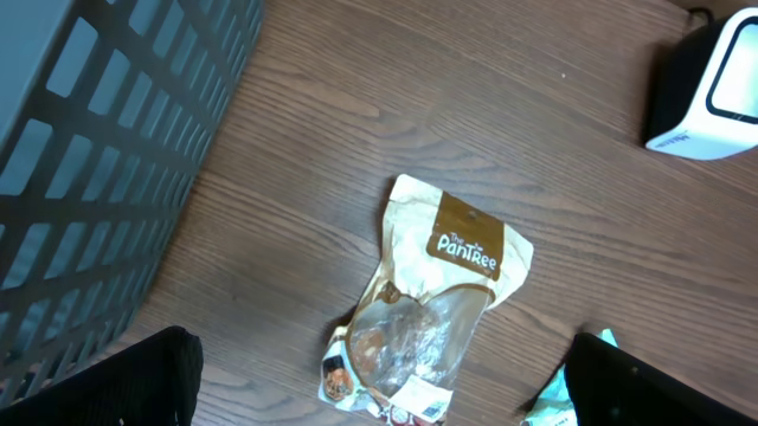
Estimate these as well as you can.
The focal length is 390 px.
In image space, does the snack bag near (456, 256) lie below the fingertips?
No.
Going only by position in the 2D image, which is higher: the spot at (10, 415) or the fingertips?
In the 2D image, the fingertips appear higher than the spot at (10, 415).
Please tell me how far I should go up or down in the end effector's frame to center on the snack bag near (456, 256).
For the arm to point straight at the snack bag near (456, 256), its up/down shift in the gripper's own frame is 10.6 cm down.
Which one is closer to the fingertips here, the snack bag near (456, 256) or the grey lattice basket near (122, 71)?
The grey lattice basket — that one's closer.
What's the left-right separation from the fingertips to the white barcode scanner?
Estimate: 30.0 cm to the right.
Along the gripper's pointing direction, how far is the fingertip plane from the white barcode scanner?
Still 28.8 cm.
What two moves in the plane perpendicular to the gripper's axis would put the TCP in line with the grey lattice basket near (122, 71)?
Shift 11.0 cm to the left and 5.5 cm up.
